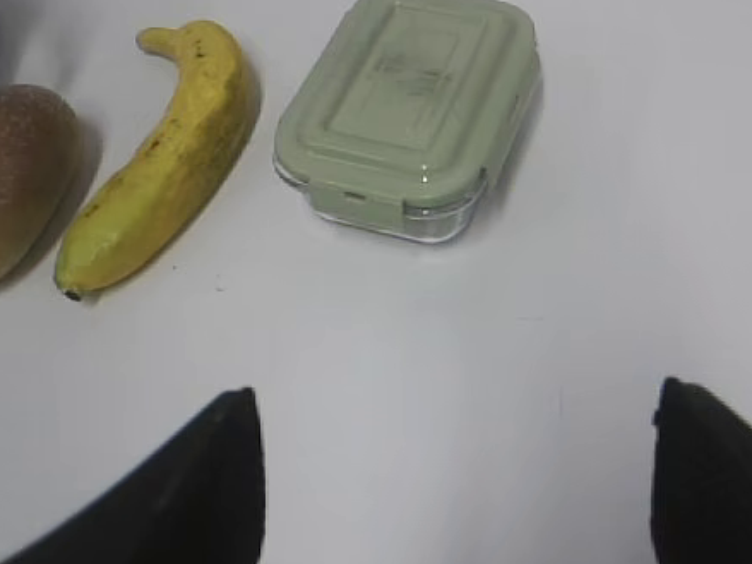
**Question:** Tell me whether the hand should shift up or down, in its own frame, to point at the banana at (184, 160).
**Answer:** down

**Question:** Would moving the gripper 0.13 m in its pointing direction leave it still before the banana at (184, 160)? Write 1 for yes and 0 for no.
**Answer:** 1

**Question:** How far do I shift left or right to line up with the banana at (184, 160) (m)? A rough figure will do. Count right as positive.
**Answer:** -0.13

